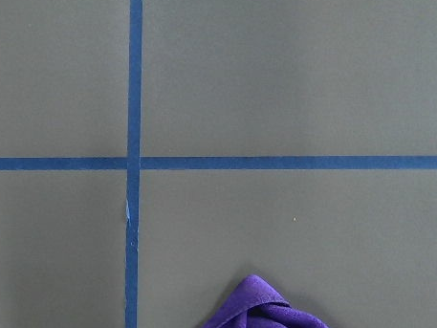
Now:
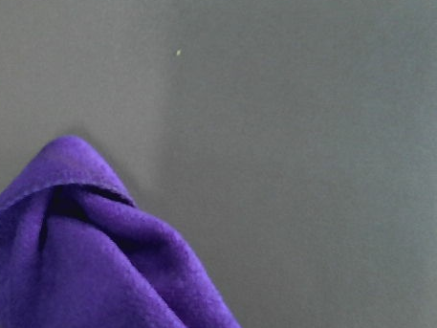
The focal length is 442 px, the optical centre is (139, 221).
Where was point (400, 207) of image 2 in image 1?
[427, 284]
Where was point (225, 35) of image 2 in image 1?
[319, 207]
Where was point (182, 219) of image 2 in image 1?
[311, 306]
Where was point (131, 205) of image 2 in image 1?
[289, 306]
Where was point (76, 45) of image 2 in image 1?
[241, 223]
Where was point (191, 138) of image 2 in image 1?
[309, 263]
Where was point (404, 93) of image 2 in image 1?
[419, 223]
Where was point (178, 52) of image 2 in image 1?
[294, 219]
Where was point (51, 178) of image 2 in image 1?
[252, 302]
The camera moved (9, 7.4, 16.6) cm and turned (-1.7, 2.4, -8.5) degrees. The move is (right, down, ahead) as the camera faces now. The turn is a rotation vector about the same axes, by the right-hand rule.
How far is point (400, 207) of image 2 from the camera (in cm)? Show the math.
In image 1: (427, 284)
Lens distortion: small
Without the rotation = (427, 284) rotated by (1.7, -2.4, 8.5) degrees = (389, 309)
Parallax in y = 309 - 207 = 102 px
Pixels from centre = 309 - 221 = 88 px
Depth = (focal length * move down - pixels from centre * move ahead) / parallax = (442 * 7.4 - 88 * 16.6) / 102 = (3270.8 - 1460.8) / 102 = 1810 / 102 = 17.7 cm
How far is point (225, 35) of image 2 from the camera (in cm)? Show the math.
In image 1: (319, 207)
Lens distortion: small
Without the rotation = (319, 207) rotated by (1.7, -2.4, 8.5) degrees = (299, 219)
Parallax in y = 219 - 35 = 184 px
Pixels from centre = 219 - 221 = -2 px
Depth = (focal length * move down - pixels from centre * move ahead) / parallax = (442 * 7.4 - (-2) * 16.6) / 184 = (3270.8 - (-33.2)) / 184 = 3304 / 184 = 18.0 cm
